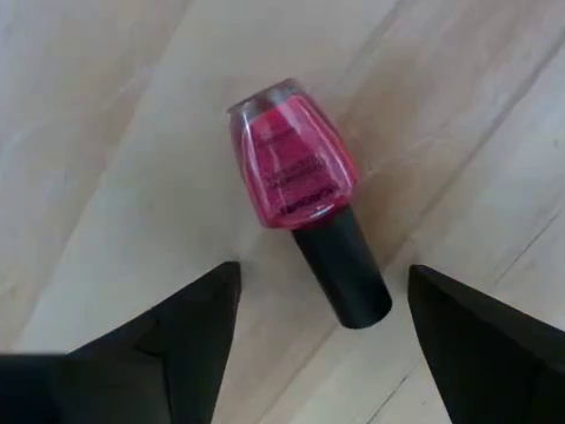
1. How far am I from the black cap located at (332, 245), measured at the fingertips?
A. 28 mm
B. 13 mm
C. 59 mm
A.
